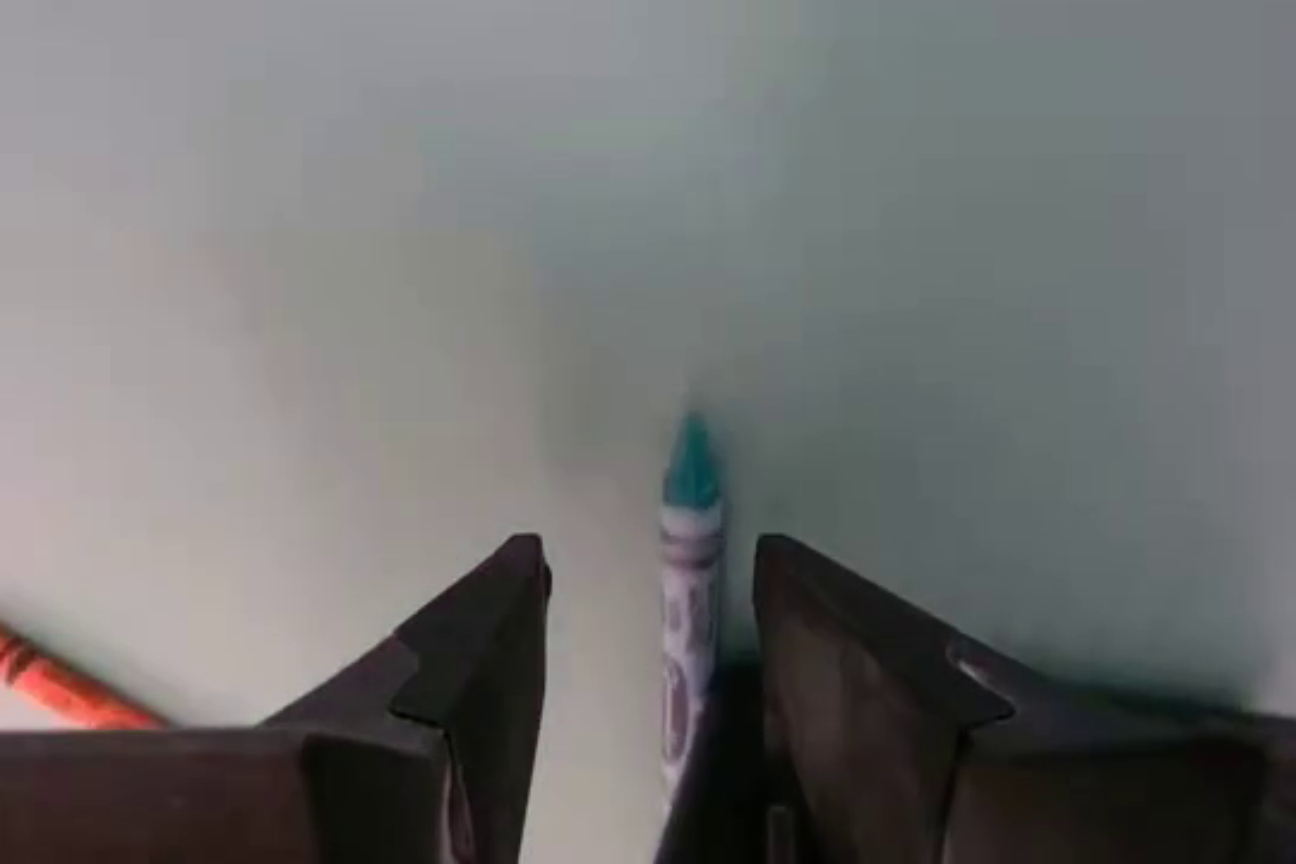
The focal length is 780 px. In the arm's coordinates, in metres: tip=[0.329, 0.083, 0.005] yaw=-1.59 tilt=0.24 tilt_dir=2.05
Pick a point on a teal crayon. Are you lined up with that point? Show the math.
Teal crayon: pixel (690, 589)
Spot straight below the gripper: (671, 481)
Offset right in the image ≈ 0.004 m
Offset up in the image ≈ -0.023 m
Image right, in the arm's axes = (cos(yaw), sin(yaw)) = (cos(-1.59), sin(-1.59)) = (-0.019, -1.000)
Image up, in the arm's axes = (-sin(yaw), cos(yaw)) = (1.000, -0.019)
Move = offset right · image right + offset up · image up = 0.004 · (-0.019, -1.000) + (-0.023) · (1.000, -0.019) = (-0.023, -0.004) m
Goal = tip + move = (0.329, 0.083) + (-0.023, -0.004) = (0.306, 0.079) m
Length of the move = √((-0.023)² + (-0.004)²) = 0.023 m
Lined up (within 0.02 m)? 0.023 ≥ 0.02, so no
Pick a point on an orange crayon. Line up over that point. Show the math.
Orange crayon: pixel (30, 668)
Spot straight below the gripper: (671, 481)
Offset right in the image ≈ -0.166 m
Offset up in the image ≈ -0.079 m
Image right, in the arm's axes = (cos(yaw), sin(yaw)) = (cos(-1.59), sin(-1.59)) = (-0.019, -1.000)
Image up, in the arm's axes = (-sin(yaw), cos(yaw)) = (1.000, -0.019)
Move = offset right · image right + offset up · image up = -0.166 · (-0.019, -1.000) + (-0.079) · (1.000, -0.019) = (-0.076, 0.168) m
Goal = tip + move = (0.329, 0.083) + (-0.076, 0.168) = (0.253, 0.251) m
Length of the move = √((-0.076)² + 0.168²) = 0.184 m
Lined up to begin with (within 0.02 m)? 0.184 ≥ 0.02, so no
